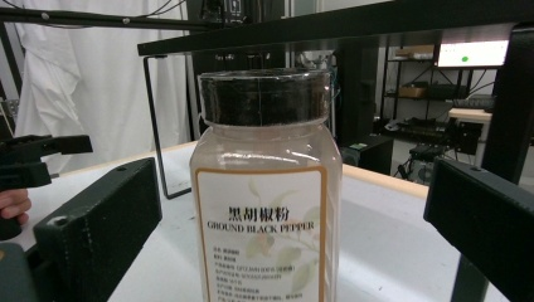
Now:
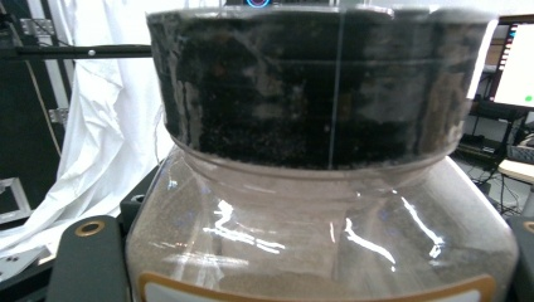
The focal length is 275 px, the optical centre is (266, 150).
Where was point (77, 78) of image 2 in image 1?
[28, 67]
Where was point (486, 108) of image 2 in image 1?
[434, 91]
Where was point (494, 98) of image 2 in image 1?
[437, 63]
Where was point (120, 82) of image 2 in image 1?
[77, 72]
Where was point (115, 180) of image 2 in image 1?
hidden
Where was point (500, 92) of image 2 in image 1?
[442, 56]
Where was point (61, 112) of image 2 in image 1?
[10, 104]
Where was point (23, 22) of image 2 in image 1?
out of view
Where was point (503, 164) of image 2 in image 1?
[451, 110]
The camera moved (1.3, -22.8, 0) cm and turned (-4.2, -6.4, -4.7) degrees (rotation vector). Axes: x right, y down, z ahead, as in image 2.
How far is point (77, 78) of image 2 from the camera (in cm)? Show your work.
In image 1: (28, 67)
Lens distortion: small
With the camera's turn undone = (28, 67) rotated by (4.2, 6.4, 4.7) degrees = (80, 35)
Parallax in y = 35 - 78 = -43 px
Pixels from centre = 35 - 150 = -115 px
Depth = (focal length * move down - pixels from centre * move ahead) / parallax = (275 * (-22.8) - (-115) * 0) / (-43) = (-6270 - 0) / (-43) = -6270 / (-43) = 145.8 cm
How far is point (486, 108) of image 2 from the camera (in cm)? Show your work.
In image 1: (434, 91)
Lens distortion: small
With the camera's turn undone = (434, 91) rotated by (4.2, 6.4, 4.7) degrees = (489, 81)
Parallax in y = 81 - 108 = -27 px
Pixels from centre = 81 - 150 = -69 px
Depth = (focal length * move down - pixels from centre * move ahead) / parallax = (275 * (-22.8) - (-69) * 0) / (-27) = (-6270 - 0) / (-27) = -6270 / (-27) = 232.2 cm
